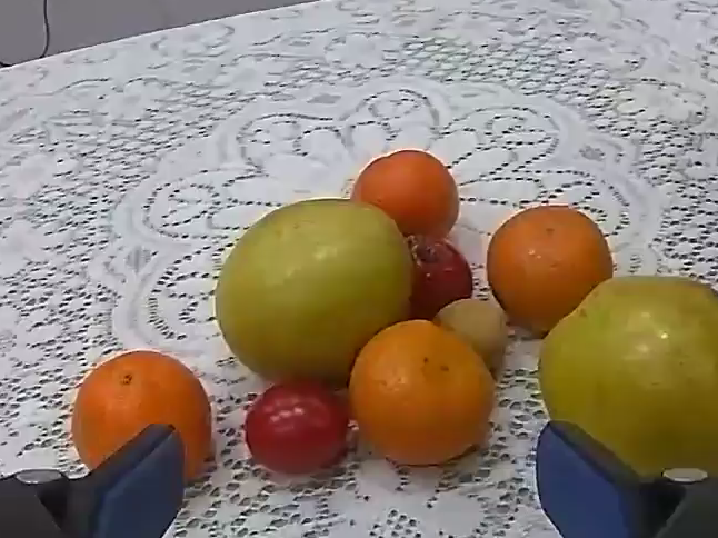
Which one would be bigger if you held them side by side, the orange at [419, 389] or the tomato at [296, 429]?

the orange

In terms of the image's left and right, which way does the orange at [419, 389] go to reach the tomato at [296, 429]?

left

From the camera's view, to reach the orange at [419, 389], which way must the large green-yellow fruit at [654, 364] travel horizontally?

left

